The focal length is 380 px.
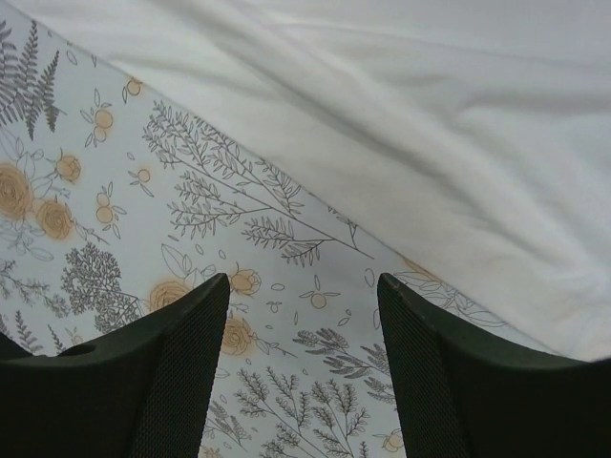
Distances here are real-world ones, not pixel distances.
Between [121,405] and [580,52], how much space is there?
0.701 feet

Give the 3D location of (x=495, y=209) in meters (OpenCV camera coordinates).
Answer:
(0.094, -0.012, 0.186)

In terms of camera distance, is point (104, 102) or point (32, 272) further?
point (32, 272)

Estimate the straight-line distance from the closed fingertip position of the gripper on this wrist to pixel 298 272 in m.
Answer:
0.071

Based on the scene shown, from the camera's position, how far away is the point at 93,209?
247 mm

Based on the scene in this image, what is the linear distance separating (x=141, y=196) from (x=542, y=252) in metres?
0.230

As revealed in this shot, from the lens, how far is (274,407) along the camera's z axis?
9.61 inches

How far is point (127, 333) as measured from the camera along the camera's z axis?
0.087m

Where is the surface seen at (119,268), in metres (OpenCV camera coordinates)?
(-0.126, 0.024, 0.252)

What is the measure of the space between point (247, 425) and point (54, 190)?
0.206 meters

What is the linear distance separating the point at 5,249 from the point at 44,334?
70mm

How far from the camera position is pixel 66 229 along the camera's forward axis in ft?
0.842

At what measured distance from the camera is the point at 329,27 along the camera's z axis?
0.188 meters

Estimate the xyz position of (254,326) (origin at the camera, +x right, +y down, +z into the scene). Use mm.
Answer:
(-32, 59, 235)

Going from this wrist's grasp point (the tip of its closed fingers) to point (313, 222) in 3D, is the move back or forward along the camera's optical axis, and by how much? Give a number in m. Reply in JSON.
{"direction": "forward", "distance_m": 0.062}

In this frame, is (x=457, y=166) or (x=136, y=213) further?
(x=136, y=213)

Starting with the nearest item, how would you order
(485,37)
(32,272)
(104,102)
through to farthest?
(485,37), (104,102), (32,272)

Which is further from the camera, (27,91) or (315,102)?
(27,91)

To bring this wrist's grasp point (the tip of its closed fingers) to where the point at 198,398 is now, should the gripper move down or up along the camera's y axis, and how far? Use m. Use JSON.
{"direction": "down", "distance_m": 0.029}

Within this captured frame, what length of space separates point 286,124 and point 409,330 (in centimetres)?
13.7

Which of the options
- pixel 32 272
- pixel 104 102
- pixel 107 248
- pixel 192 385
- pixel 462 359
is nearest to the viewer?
pixel 462 359

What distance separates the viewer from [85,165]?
0.242m

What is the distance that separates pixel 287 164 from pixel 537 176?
12.5 cm

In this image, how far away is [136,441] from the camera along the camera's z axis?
71 mm

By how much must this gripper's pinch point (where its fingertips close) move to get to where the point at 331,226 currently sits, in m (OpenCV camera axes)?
(0.016, -0.023, 0.060)

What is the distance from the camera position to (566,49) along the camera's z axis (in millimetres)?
165

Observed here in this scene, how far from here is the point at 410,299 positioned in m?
0.113
